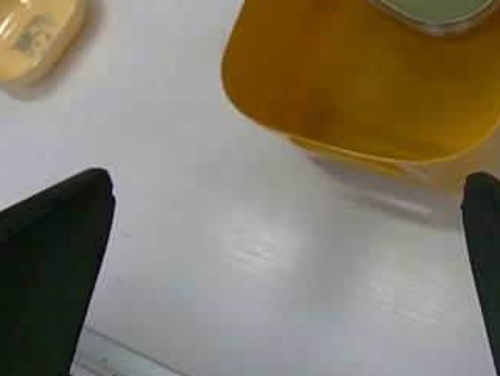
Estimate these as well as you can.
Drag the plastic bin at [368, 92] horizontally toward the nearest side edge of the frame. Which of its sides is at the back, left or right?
left
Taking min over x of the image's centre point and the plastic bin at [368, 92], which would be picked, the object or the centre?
the centre
